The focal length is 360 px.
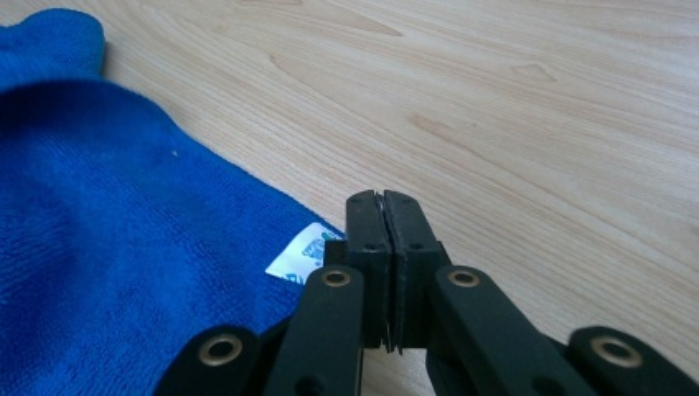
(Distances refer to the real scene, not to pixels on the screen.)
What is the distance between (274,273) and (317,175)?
0.065m

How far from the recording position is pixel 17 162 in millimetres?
134

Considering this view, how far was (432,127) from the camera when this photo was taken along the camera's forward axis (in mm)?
168

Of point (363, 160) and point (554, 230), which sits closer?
point (554, 230)

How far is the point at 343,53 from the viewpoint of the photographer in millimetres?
200

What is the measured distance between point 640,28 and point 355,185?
180 millimetres

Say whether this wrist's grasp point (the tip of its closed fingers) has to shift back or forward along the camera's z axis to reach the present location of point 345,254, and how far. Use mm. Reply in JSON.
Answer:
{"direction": "back", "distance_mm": 31}

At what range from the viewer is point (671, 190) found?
142 mm

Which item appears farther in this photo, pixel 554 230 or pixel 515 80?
pixel 515 80

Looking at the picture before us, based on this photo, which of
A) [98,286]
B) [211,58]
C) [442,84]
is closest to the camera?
[98,286]

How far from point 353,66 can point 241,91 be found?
0.062 metres

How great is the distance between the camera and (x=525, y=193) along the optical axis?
14.6cm

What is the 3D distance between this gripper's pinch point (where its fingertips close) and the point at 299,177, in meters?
0.058

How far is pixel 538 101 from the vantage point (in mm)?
171

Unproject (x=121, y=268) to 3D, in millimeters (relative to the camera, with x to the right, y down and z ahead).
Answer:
(-69, 22, 109)

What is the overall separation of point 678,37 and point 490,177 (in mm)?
139

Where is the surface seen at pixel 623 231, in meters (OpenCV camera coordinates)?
(0.104, 0.013, 0.135)

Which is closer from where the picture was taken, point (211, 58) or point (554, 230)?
point (554, 230)

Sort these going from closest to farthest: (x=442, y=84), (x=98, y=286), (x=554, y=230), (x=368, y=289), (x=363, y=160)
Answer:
(x=368, y=289), (x=98, y=286), (x=554, y=230), (x=363, y=160), (x=442, y=84)

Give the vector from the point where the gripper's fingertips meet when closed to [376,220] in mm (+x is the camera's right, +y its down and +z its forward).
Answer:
(-2, -1, -26)

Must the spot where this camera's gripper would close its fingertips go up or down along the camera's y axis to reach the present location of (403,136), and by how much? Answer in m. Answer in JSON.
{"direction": "up", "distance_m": 0.035}

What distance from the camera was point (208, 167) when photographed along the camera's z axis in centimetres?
15.0

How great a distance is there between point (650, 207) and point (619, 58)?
3.47 inches

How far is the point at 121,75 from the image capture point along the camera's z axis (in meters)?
0.206

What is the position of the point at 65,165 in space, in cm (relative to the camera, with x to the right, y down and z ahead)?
(-10.7, -1.2, 13.4)

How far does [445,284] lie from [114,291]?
0.093m

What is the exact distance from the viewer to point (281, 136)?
0.172 m
